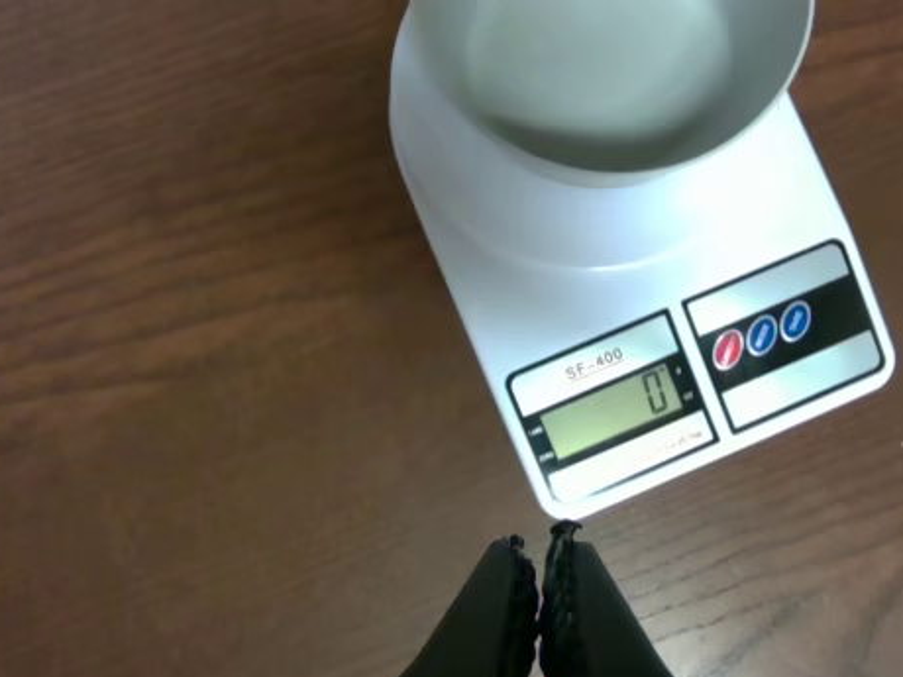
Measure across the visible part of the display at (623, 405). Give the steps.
Actual size ≈ 5.2 cm
Opposite edges: (550, 437), (674, 384)
Size in the image = sqrt((674 - 550)^2 + (437 - 384)^2) = 135 px
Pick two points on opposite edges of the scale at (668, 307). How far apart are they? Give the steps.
Actual size ≈ 15.1 cm
Opposite edges: (447, 286), (807, 138)
Size in the image = sqrt((807 - 447)^2 + (286 - 138)^2) = 389 px
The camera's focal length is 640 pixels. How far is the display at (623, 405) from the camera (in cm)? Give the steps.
Depth = focal length * actual size / size in the image = 640 * 5.2 / 135 = 24.7 cm
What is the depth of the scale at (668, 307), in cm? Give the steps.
Depth = focal length * actual size / size in the image = 640 * 15.1 / 389 = 24.8 cm
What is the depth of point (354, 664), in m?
0.252
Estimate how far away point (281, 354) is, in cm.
26.0
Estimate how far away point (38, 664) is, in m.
0.249
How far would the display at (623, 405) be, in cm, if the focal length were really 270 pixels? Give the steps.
Depth = focal length * actual size / size in the image = 270 * 5.2 / 135 = 10.4 cm
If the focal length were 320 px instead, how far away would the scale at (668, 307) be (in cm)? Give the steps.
Depth = focal length * actual size / size in the image = 320 * 15.1 / 389 = 12.4 cm
